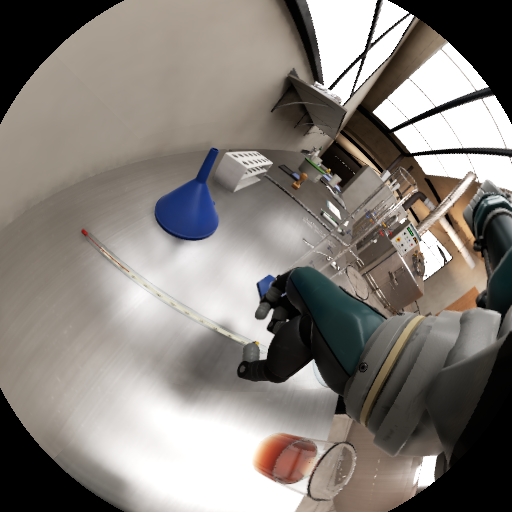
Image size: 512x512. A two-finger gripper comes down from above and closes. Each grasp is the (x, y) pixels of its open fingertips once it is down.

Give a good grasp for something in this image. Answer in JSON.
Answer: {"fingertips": [[191, 164], [218, 175]]}

